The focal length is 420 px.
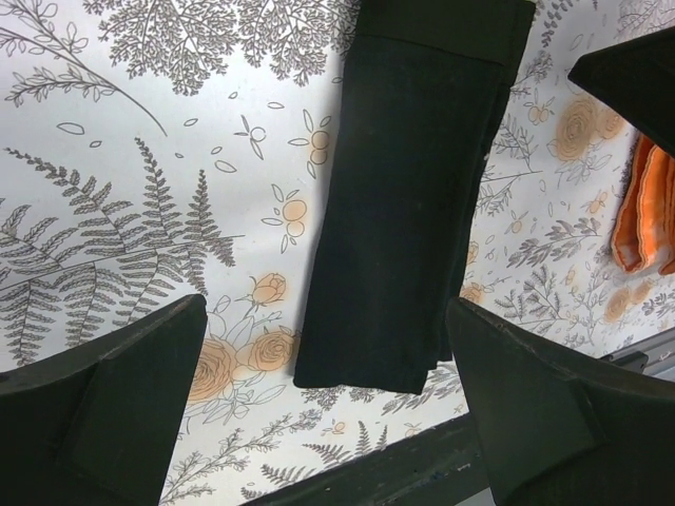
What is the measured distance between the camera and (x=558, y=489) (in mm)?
79

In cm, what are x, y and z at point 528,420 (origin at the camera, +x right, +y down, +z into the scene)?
(4.4, 3.6, 9.0)

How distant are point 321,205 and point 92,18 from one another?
0.12m

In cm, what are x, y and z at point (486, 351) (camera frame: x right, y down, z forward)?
(4.4, 2.6, 11.4)

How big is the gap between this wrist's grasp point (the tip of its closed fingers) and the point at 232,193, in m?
0.08

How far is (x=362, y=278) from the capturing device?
23.1 cm

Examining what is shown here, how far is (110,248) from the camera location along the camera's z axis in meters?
0.17

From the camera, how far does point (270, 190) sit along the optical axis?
199 millimetres

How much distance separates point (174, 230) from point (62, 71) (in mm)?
72

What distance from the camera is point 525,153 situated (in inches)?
10.63

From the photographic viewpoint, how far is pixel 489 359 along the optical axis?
0.366 ft

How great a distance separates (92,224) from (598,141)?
0.33 meters

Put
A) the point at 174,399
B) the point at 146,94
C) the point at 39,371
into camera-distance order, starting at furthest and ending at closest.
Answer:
the point at 146,94 > the point at 174,399 > the point at 39,371

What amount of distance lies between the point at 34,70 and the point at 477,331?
6.77 inches

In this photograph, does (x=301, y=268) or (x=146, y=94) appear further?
(x=301, y=268)

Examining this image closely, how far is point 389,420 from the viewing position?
0.31 metres

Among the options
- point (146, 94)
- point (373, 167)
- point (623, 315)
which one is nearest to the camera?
point (146, 94)

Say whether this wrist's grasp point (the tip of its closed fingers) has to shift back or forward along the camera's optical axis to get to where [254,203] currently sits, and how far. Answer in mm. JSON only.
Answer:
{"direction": "forward", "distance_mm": 48}

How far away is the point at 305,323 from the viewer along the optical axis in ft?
0.77

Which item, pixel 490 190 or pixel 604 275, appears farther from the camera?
pixel 604 275

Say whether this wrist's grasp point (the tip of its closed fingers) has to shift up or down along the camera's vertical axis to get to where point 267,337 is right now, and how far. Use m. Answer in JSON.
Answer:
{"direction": "down", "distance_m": 0.027}

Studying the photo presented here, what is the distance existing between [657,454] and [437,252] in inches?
7.25

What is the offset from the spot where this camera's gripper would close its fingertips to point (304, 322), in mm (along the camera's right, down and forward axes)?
(-13, 19, 86)

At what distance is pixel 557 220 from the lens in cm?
31.3

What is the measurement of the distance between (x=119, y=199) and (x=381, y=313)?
0.15 meters

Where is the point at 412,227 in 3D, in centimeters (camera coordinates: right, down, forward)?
(4.6, -1.6, 22.7)

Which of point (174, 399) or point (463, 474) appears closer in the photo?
point (174, 399)
